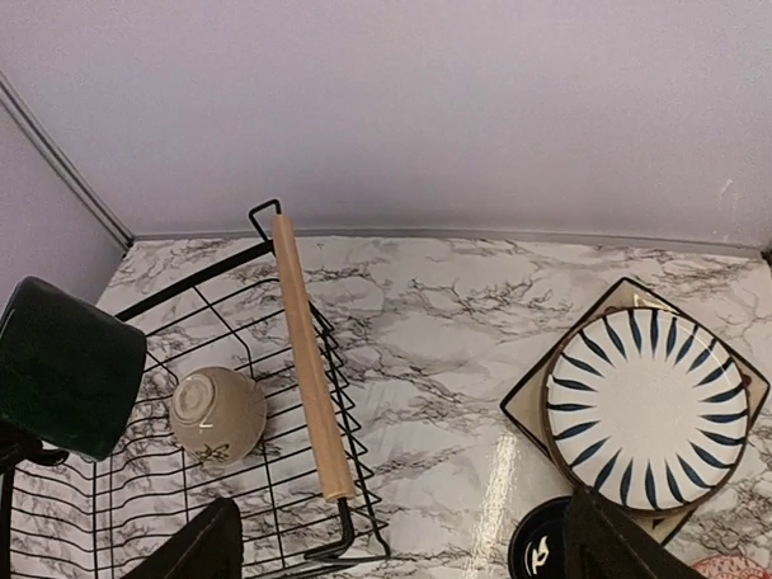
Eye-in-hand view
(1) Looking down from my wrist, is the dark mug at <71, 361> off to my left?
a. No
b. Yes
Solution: b
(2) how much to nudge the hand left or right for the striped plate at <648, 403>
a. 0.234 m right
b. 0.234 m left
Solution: a
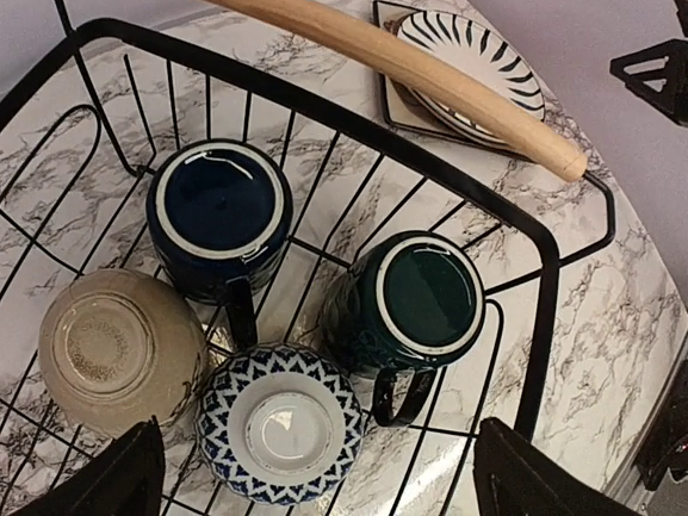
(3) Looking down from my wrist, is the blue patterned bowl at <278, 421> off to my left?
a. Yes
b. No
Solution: a
